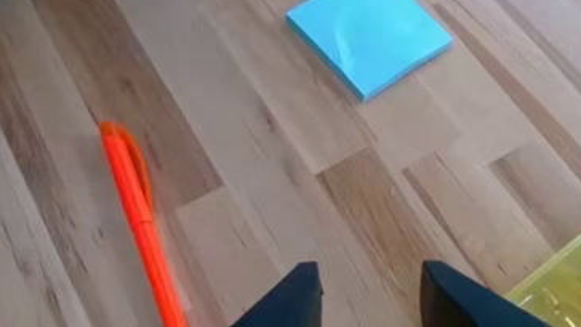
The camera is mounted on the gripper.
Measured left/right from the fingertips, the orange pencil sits 0.115 m to the left.
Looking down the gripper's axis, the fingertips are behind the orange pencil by 0.159 m.
